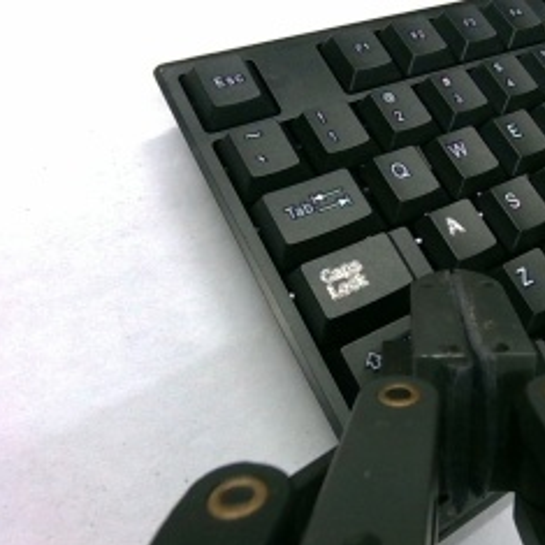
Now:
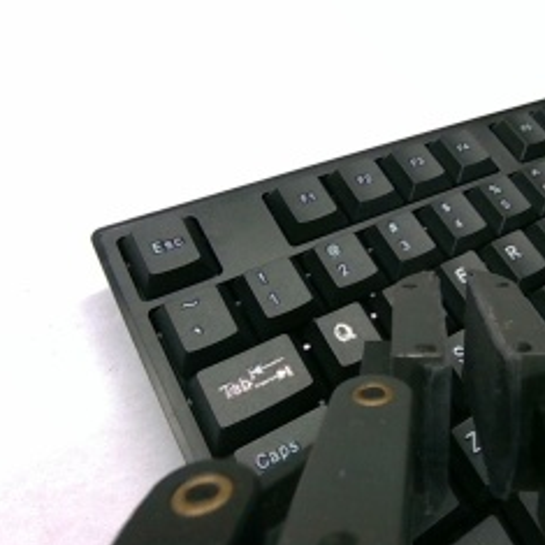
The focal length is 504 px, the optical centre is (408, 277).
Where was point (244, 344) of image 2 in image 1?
[306, 174]
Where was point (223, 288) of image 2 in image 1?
[284, 126]
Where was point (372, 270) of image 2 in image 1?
[426, 119]
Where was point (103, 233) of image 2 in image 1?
[164, 69]
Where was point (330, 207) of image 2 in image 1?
[385, 58]
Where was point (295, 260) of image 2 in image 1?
[352, 107]
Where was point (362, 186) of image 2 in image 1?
[416, 41]
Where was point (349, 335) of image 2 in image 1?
[405, 173]
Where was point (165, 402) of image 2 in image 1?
[233, 223]
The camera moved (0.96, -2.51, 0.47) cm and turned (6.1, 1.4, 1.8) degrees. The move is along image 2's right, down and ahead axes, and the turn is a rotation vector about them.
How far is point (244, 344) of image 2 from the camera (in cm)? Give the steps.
Match in image 1: (306, 174)
Lens distortion: small
Corrected for the turn = (306, 174) rotated by (-6.1, -1.4, -1.8) degrees = (292, 232)
Shift in y = 232 - 344 = -112 px
Pixels from centre = 232 - 277 = -45 px
Depth = (focal length * move down - pixels from centre * move ahead) / shift = (504 * (-2.51) - (-45) * 0.47) / (-112) = (-1265.04 - (-21.15)) / (-112) = -1243.89 / (-112) = 11.1 cm
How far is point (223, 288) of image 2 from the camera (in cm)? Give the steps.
Match in image 1: (284, 126)
Lens distortion: small
Corrected for the turn = (284, 126) rotated by (-6.1, -1.4, -1.8) degrees = (270, 186)
Shift in y = 186 - 288 = -102 px
Pixels from centre = 186 - 277 = -91 px
Depth = (focal length * move down - pixels from centre * move ahead) / shift = (504 * (-2.51) - (-91) * 0.47) / (-102) = (-1265.04 - (-42.77)) / (-102) = -1222.27 / (-102) = 12.0 cm
